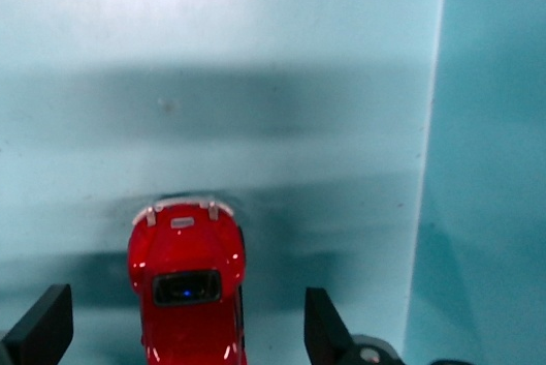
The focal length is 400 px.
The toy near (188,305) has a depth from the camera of 143mm.
